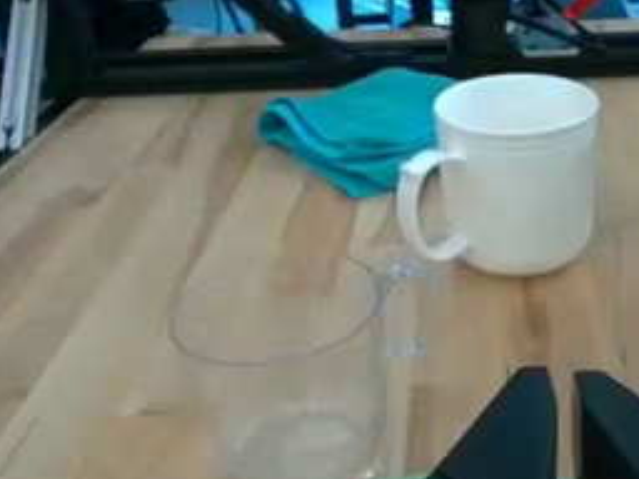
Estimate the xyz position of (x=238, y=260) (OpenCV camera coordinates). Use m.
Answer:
(-0.044, 0.013, 0.493)

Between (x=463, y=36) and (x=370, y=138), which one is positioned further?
(x=463, y=36)

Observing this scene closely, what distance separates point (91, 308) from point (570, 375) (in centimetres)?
26.0

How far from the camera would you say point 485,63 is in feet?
2.333

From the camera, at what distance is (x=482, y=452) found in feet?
0.251

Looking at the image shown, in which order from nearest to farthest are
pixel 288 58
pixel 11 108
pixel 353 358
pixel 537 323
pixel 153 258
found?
pixel 353 358
pixel 537 323
pixel 153 258
pixel 11 108
pixel 288 58

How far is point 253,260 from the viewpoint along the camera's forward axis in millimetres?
491

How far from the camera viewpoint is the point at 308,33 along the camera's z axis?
74.0 centimetres

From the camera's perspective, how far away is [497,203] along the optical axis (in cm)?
40.4

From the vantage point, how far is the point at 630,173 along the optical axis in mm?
525

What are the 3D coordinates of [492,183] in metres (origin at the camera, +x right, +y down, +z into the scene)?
(0.086, -0.028, 0.398)

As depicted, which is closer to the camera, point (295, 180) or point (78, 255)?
point (78, 255)

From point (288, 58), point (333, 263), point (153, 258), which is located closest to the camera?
point (333, 263)

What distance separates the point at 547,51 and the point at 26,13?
43.7 cm

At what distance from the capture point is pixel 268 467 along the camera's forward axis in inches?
12.15

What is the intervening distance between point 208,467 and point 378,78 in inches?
16.38

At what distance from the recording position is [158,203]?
1.888 ft

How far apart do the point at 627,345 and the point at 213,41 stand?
59.0cm

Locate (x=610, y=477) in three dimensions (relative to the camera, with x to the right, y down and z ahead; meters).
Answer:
(0.031, 0.026, 0.083)

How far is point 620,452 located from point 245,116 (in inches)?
25.30

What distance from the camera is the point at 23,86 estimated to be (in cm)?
71.5

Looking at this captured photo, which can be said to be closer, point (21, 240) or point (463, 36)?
point (21, 240)

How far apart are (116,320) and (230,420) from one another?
0.176 metres
